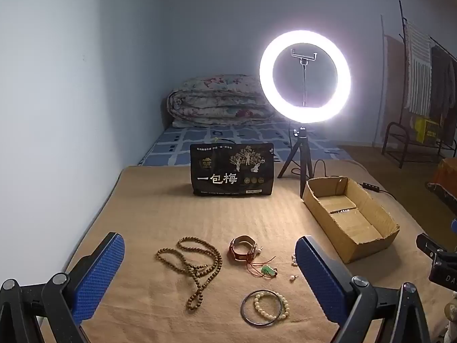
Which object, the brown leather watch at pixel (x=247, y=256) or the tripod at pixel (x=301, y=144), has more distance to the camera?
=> The tripod.
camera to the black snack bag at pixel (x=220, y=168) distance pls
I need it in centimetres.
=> 58.2 cm.
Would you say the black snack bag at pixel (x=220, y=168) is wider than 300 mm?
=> No.
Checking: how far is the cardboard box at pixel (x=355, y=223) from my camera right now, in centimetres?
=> 43.6 cm.
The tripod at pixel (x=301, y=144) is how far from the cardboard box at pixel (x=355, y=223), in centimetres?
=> 27.8 cm.
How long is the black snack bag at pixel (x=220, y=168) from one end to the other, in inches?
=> 9.2 in.
